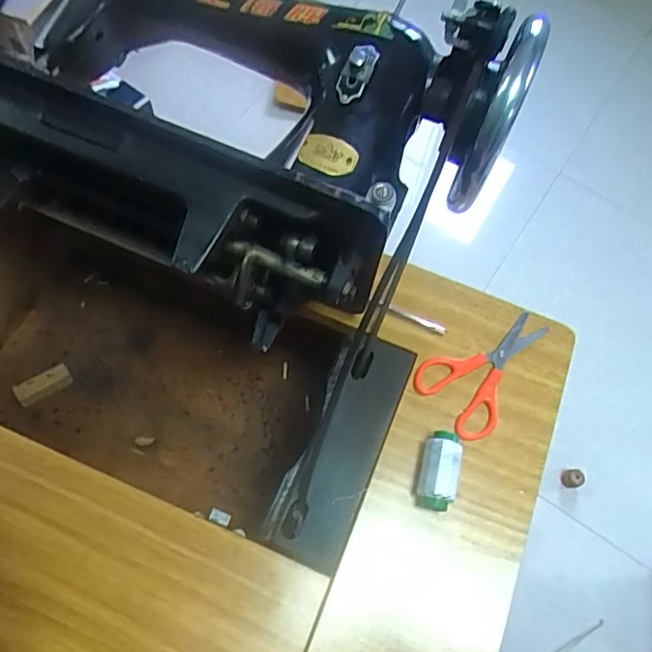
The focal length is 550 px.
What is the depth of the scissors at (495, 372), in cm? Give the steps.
Edge pixels: (459, 414), (547, 332)
Actual size across the view ~ 9.5 cm
Apparent size = sqrt((547 - 459)**2 + (414 - 332)**2) = 120 px
Depth = focal length * actual size / apparent size = 550 * 9.5 / 120 = 43.5 cm
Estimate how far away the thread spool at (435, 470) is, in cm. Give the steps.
Edge pixels: (447, 431), (431, 510)
Actual size across the view ~ 5.8 cm
Apparent size = sqrt((447 - 431)**2 + (510 - 431)**2) = 81 px
Depth = focal length * actual size / apparent size = 550 * 5.8 / 81 = 39.4 cm
